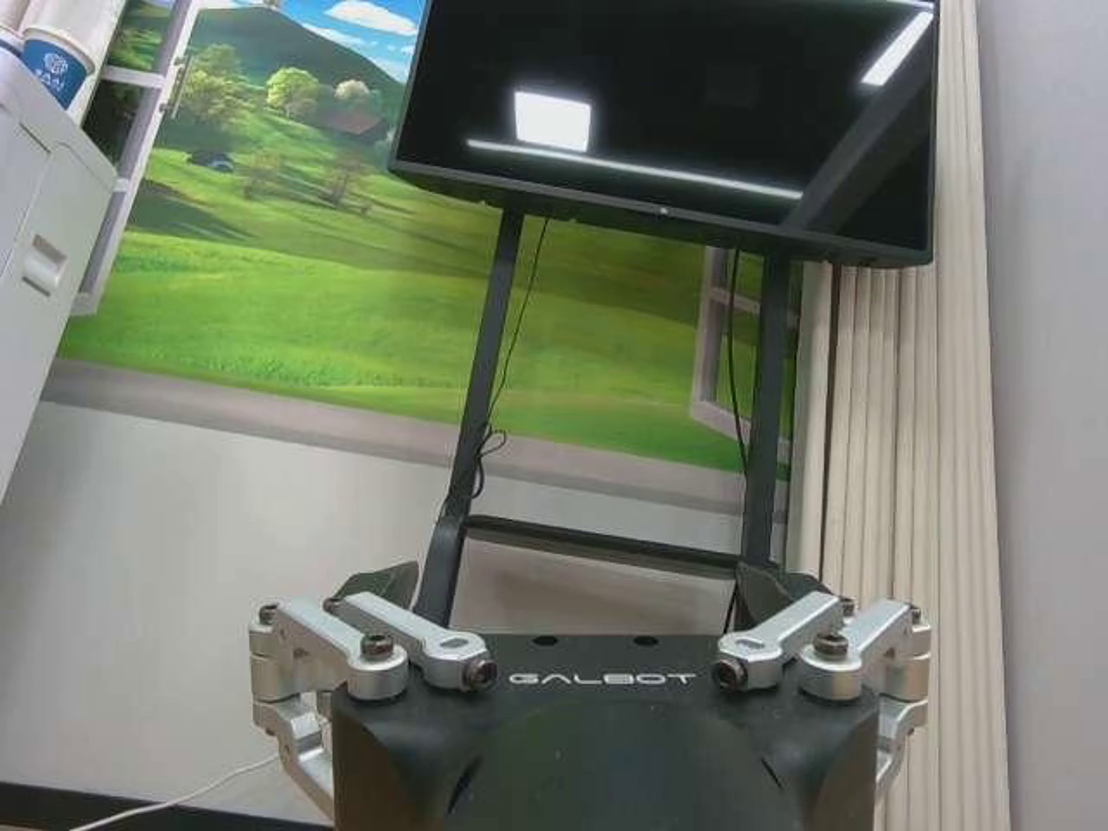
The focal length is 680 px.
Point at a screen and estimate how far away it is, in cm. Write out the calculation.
Pixel: (667, 103)
Edge pixels: (399, 126), (932, 133)
Apparent size = √((932 − 399)² + (133 − 126)²) = 533 px
Physical size ≈ 93.7 cm
Distance = focal length × physical size ÷ apparent size = 680 × 93.7 ÷ 533 = 119.5 cm
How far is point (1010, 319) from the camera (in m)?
1.261
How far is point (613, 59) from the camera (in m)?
1.180
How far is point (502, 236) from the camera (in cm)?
123.0
